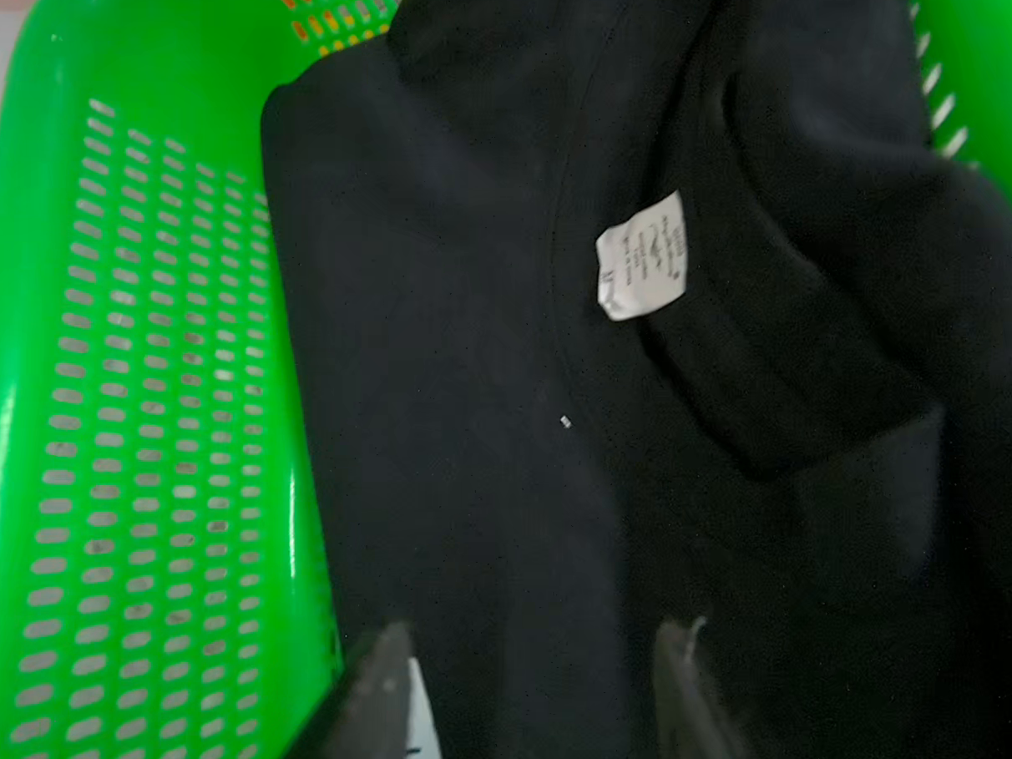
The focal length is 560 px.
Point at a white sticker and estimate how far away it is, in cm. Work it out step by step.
Location: (640, 246)
Endpoints: (636, 214), (646, 314)
Span in pixels = sqrt((646 - 636)**2 + (314 - 214)**2) = 100 px
Actual span ~ 2.8 cm
Depth = focal length * actual span / span in pixels = 560 * 2.8 / 100 = 15.7 cm
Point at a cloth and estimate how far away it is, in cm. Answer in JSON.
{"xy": [852, 458], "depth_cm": 10.0}
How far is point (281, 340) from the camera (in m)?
0.226
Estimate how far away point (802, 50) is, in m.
0.115
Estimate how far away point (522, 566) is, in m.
0.164
